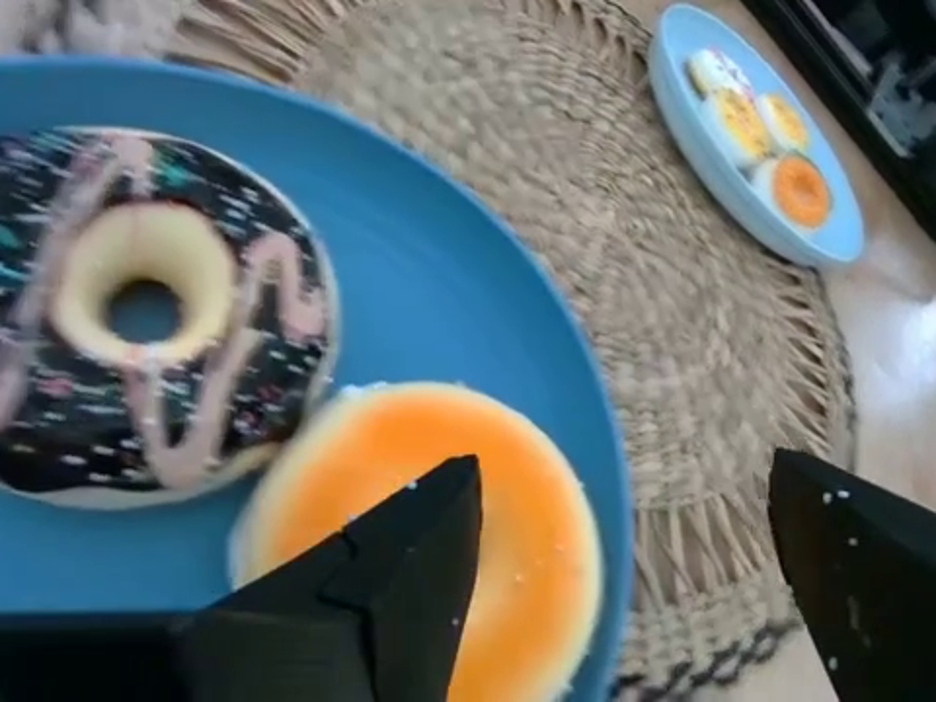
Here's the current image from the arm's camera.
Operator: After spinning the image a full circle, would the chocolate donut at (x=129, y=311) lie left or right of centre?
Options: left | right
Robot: left
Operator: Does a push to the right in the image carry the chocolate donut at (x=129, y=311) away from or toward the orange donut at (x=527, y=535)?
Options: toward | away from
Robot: toward
